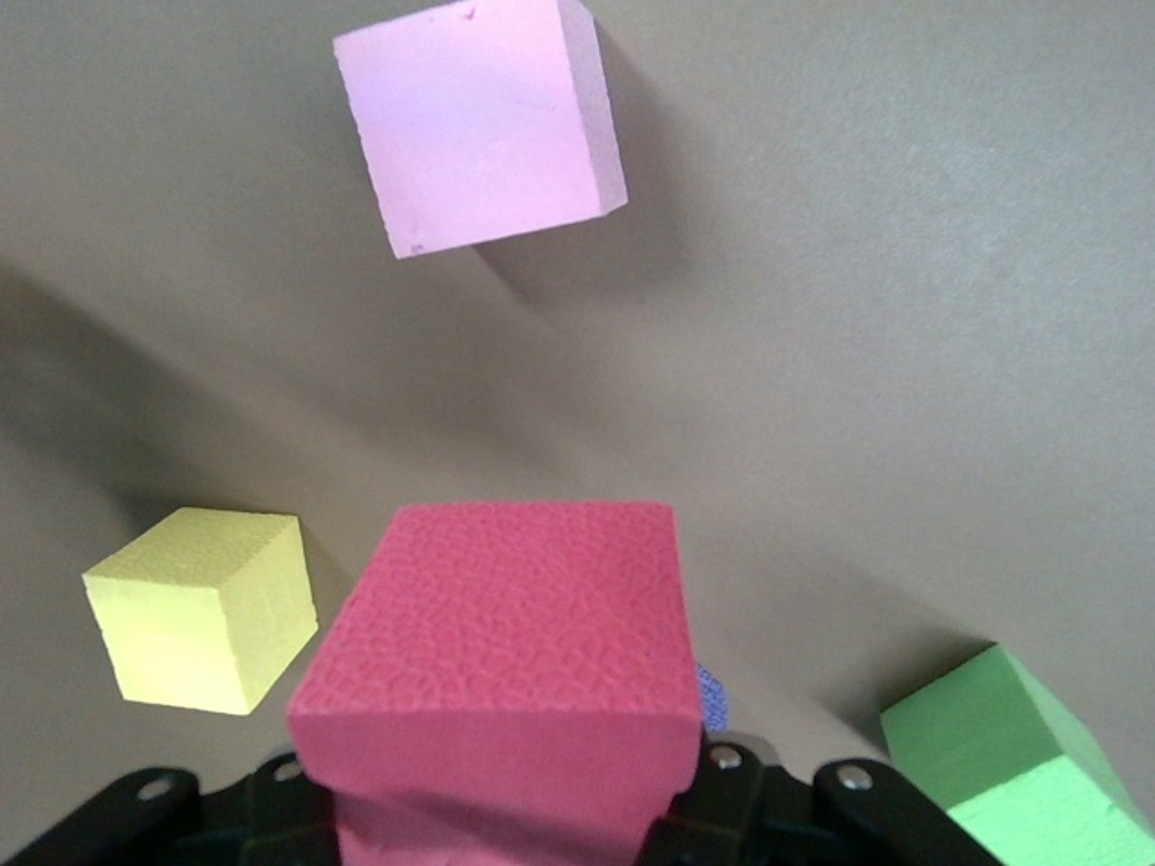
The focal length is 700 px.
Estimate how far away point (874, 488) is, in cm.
26.7
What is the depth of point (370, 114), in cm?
18.9
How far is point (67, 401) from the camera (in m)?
0.31
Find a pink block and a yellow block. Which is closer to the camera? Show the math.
Pink block: pixel (498, 686), depth ≈ 10.4 cm
Yellow block: pixel (203, 605), depth ≈ 26.8 cm
Comparison: 10.4 < 26.8
Closer: pink block
